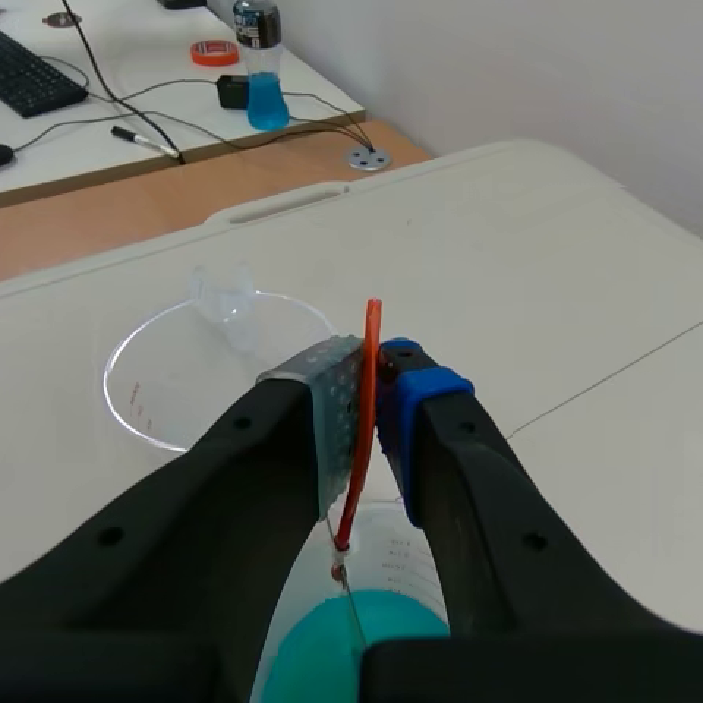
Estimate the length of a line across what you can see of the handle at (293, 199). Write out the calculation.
True span ≈ 12.3 cm
Edge pixels: (209, 222), (347, 185)
Span in pixels = √((347 - 209)² + (222 - 185)²) = 143 px
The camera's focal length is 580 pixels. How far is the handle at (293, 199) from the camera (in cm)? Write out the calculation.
Depth = focal length × true span / span in pixels = 580 × 12.3 / 143 = 49.9 cm
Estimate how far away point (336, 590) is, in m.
0.229
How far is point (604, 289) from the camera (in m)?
0.426
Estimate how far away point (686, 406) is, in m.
0.353
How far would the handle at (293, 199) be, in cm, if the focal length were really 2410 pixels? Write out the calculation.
Depth = focal length × true span / span in pixels = 2410 × 12.3 / 143 = 207.3 cm
